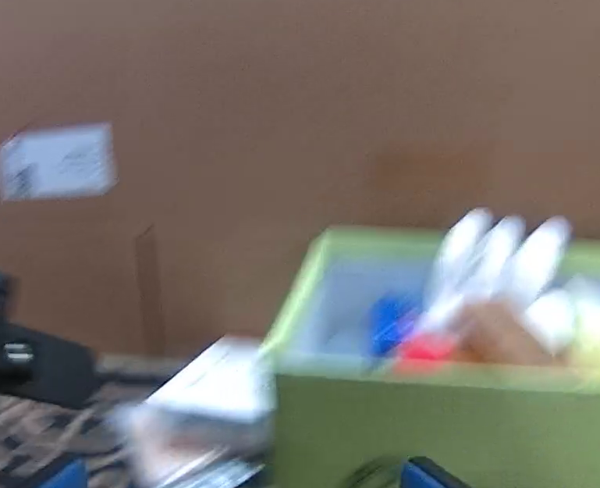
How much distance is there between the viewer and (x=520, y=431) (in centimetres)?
18.7

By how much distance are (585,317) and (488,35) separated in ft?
0.532

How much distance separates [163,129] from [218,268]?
0.092 m

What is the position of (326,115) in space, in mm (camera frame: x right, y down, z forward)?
(16, -73, 329)

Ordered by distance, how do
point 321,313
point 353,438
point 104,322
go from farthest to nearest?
1. point 104,322
2. point 321,313
3. point 353,438

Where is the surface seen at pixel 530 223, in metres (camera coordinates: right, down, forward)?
(0.139, -0.015, 0.334)

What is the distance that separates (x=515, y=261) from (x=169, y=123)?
212mm

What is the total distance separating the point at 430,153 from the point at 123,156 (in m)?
0.183

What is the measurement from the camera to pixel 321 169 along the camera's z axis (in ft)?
1.106

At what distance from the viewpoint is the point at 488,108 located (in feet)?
1.046

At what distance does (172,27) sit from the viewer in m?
0.321

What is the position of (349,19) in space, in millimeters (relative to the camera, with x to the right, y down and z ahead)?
(30, -127, 312)

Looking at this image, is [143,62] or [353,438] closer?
[353,438]

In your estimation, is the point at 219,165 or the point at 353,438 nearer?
the point at 353,438

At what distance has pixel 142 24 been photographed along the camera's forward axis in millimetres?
321

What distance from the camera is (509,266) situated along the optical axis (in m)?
0.300

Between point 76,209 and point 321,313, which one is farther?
point 76,209

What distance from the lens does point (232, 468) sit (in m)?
0.254

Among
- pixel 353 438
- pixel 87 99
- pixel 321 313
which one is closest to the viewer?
pixel 353 438

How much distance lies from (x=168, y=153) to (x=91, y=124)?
53 mm

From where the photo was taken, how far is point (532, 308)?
26.7 centimetres

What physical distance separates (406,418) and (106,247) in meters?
0.241

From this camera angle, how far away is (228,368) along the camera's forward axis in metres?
0.302
